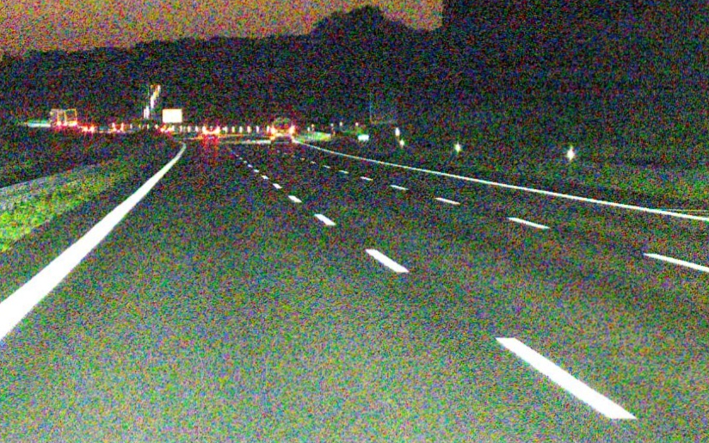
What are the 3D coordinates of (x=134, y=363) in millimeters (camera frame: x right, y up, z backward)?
(-1432, -916, -19155)

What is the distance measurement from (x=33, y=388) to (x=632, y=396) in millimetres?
3536

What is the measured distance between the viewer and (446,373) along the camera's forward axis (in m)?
18.8

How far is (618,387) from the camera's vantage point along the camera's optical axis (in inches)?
712

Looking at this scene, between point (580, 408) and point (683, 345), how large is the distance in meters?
5.40

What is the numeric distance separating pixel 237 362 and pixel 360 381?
4.21 ft

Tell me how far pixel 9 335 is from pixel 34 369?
3.06 metres

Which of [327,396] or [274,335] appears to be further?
[274,335]

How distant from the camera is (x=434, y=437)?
15136 mm

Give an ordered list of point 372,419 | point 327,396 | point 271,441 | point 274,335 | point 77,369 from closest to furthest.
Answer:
point 271,441
point 372,419
point 327,396
point 77,369
point 274,335

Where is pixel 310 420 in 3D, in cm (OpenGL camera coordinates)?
(-24, -105, -1579)

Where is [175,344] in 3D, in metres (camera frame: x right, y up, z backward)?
(-1.29, -0.87, -21.11)

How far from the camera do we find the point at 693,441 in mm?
15025

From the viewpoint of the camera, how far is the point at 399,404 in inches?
661

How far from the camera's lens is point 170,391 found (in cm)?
1752

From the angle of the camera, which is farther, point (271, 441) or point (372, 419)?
point (372, 419)

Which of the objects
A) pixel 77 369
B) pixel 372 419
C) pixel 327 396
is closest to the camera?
pixel 372 419

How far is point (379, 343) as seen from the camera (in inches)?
844

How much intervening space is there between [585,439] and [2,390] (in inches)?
153

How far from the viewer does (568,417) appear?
16.1 m

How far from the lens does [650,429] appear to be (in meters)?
15.6

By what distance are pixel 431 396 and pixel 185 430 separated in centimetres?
263

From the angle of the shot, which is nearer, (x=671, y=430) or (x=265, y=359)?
(x=671, y=430)
